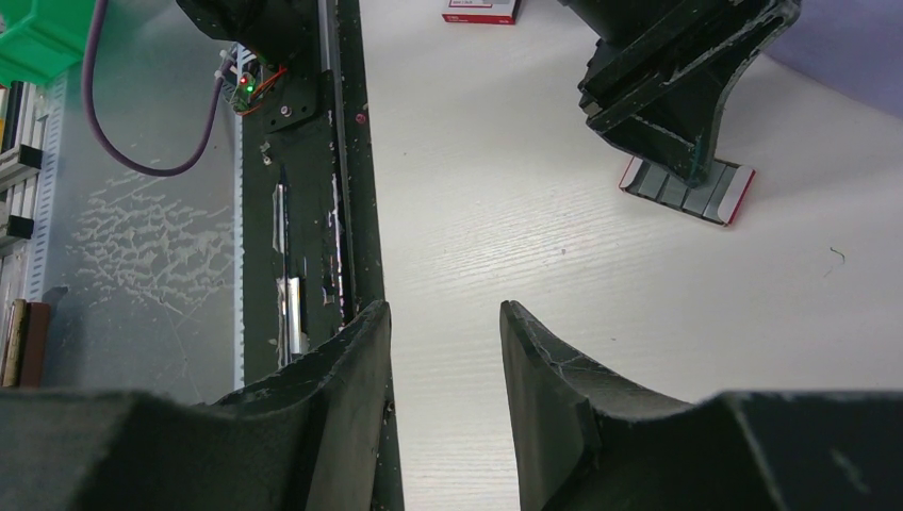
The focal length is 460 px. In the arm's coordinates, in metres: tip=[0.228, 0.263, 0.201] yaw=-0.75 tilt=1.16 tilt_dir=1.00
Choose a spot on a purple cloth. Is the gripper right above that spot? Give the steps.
Purple cloth: pixel (841, 45)
Spot straight below the gripper: (551, 341)
Offset right in the image ≈ 0.183 m
Offset up in the image ≈ 0.165 m
Image right, in the arm's axes = (cos(yaw), sin(yaw)) = (cos(-0.75), sin(-0.75)) = (0.732, -0.682)
Image up, in the arm's axes = (-sin(yaw), cos(yaw)) = (0.682, 0.732)
Move = offset right × image right + offset up × image up = 0.183 × (0.732, -0.682) + 0.165 × (0.682, 0.732) = (0.246, -0.004) m
New position = tip + move = (0.228, 0.263) + (0.246, -0.004) = (0.474, 0.259) m
Length of the move = √(0.246² + (-0.004)²) = 0.246 m
Lined up (within 0.02 m)? 0.246 ≥ 0.02, so no
